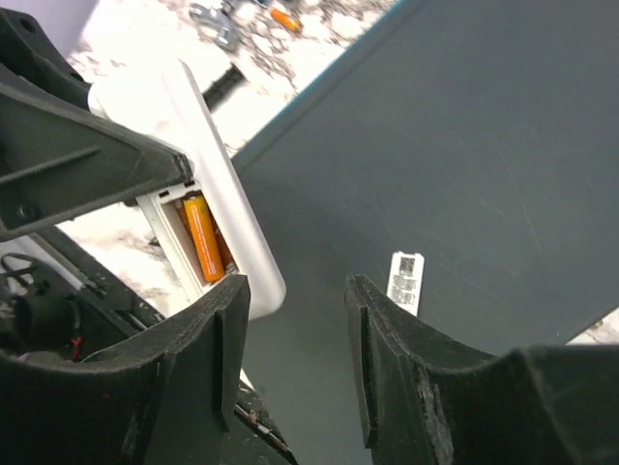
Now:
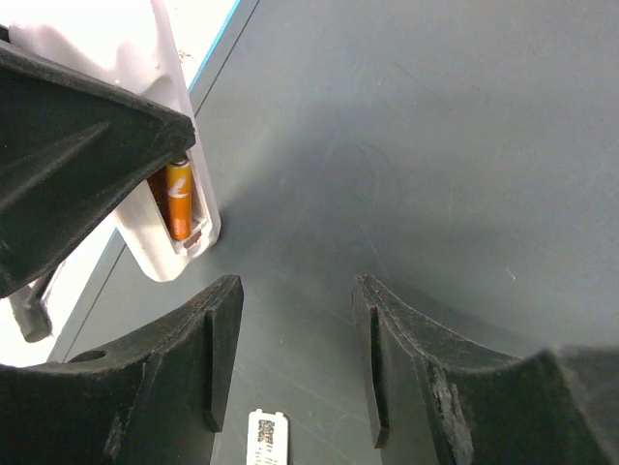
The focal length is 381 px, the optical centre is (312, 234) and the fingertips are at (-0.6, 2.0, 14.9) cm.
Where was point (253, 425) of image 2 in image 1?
[396, 261]
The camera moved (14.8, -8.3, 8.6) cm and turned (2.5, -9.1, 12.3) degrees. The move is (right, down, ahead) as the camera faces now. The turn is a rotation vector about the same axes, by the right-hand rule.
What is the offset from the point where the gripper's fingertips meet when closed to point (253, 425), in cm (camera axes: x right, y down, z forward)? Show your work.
Same point in image 1: (396, 261)
Lens distortion: small
Without the rotation = (396, 261) rotated by (-2.5, 9.1, -12.3) degrees = (468, 253)
Parallax in x = 468 − 253 = 215 px
Pixels from centre = 468 − 312 = 156 px
Depth = (focal length × move right − pixels from centre × move ahead) ÷ parallax = (381 × 14.8 − 156 × 8.6) ÷ 215 = (5638.8 − 1341.6) ÷ 215 = 4297.2 ÷ 215 = 20.0 cm
Right of the camera = (x − centre x) × depth ÷ focal length = (253 − 312) × 20.0 ÷ 381 = -3.1 cm
Down from the camera = (y − centre y) × depth ÷ focal length = (425 − 234) × 20.0 ÷ 381 = 10.0 cm
From the fingertips = (right, down, depth) − fingertips = (-3.1, 10.0, 20.0) − (-0.6, 2.0, 14.9) = (-2.5, 8.0, 5.1) cm
Between the fingers? no
